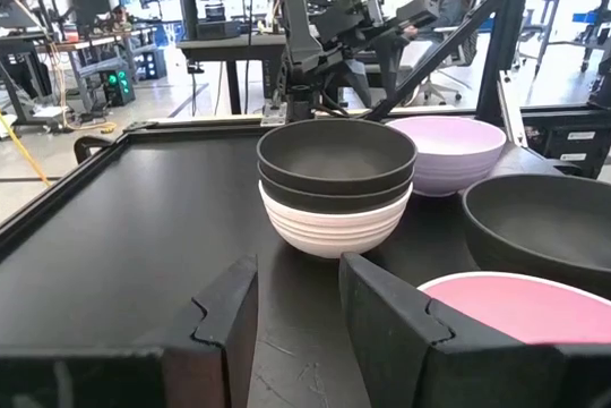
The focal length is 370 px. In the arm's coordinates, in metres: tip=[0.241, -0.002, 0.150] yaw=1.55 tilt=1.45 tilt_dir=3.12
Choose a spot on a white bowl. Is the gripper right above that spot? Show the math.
White bowl: pixel (332, 221)
Where the gripper would land: below the image
Gap right in the image ≈ 0.039 m
Gap up in the image ≈ 0.179 m
Image right, in the arm's axes = (cos(yaw), sin(yaw)) = (cos(1.55), sin(1.55)) = (0.021, 1.000)
Image up, in the arm's axes = (-sin(yaw), cos(yaw)) = (-1.000, 0.021)
Move = gap right * image right + gap up * image up = 0.039 * (0.021, 1.000) + 0.179 * (-1.000, 0.021) = (-0.178, 0.043) m
Target = tip + move = (0.241, -0.002) + (-0.178, 0.043) = (0.063, 0.041) m
Length of the move = sqrt((-0.178)^2 + 0.043^2) = 0.183 m
Lined up (within 0.02 m)? 0.183 >= 0.02, so no
